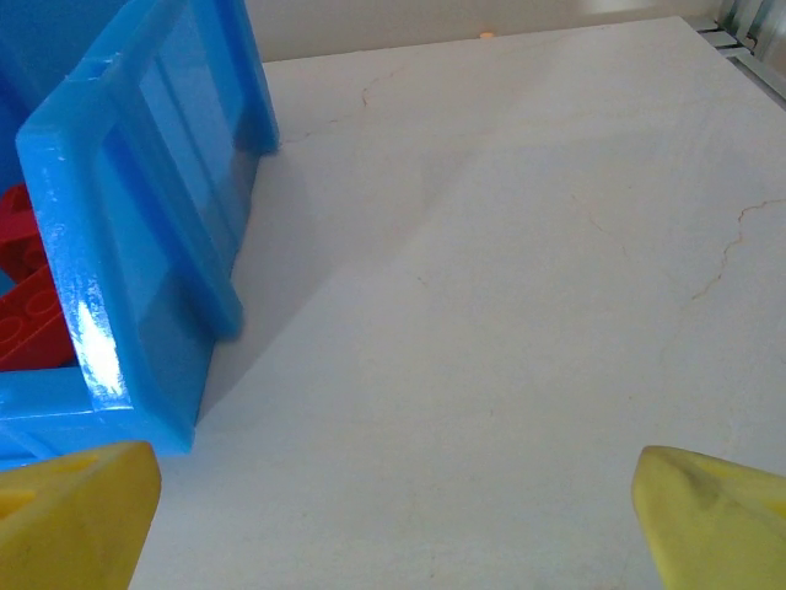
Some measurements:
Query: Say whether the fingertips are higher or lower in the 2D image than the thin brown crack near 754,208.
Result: Lower.
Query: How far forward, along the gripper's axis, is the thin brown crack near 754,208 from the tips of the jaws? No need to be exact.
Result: 0.15 meters.
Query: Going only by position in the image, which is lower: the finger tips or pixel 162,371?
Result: The finger tips.
